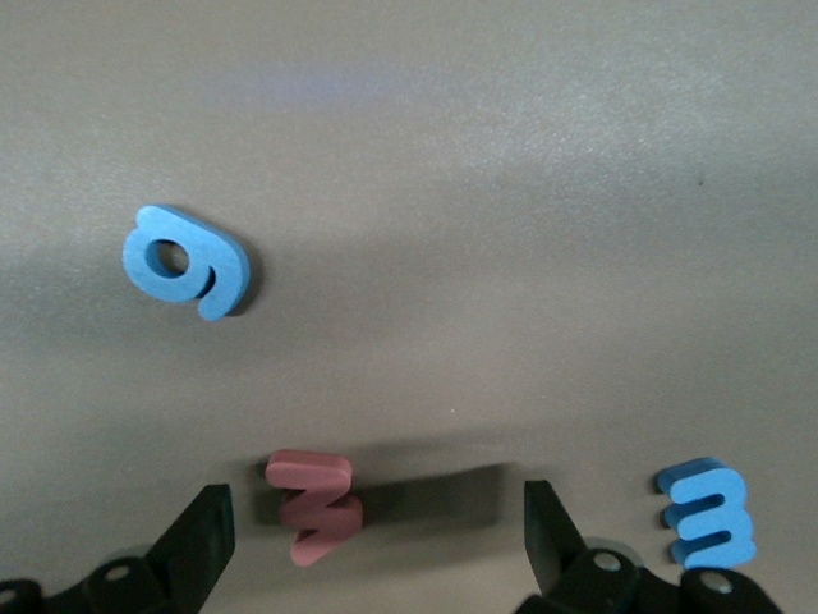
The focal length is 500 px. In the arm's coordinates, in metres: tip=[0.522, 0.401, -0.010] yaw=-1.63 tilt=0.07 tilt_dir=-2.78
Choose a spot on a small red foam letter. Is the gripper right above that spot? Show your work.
Small red foam letter: at (325, 514)
Spot straight below the gripper: (379, 489)
Gap right in the image ≈ -0.016 m
Gap up in the image ≈ 0.001 m
Image right, in the arm's axes = (cos(yaw), sin(yaw)) = (cos(-1.63), sin(-1.63)) = (-0.059, -0.998)
Image up, in the arm's axes = (-sin(yaw), cos(yaw)) = (0.998, -0.059)
Move = gap right × image right + gap up × image up = -0.016 × (-0.059, -0.998) + 0.001 × (0.998, -0.059) = (0.002, 0.016) m
Goal = tip + move = (0.522, 0.401) + (0.002, 0.016) = (0.524, 0.417) m
Distance to move = √(0.002² + 0.016²) = 0.016 m
Lined up (within 0.02 m)? 0.016 < 0.02, so yes
